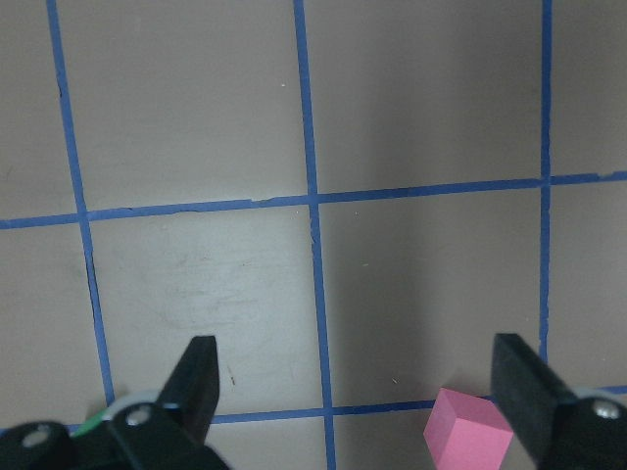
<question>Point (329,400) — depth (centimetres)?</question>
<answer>50.7 cm.</answer>
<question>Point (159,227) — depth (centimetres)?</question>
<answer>47.6 cm.</answer>
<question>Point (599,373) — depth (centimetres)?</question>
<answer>50.4 cm.</answer>
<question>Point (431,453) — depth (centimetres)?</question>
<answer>47.4 cm.</answer>
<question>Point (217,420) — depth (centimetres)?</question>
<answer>51.1 cm.</answer>
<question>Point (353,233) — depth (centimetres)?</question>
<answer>47.8 cm.</answer>
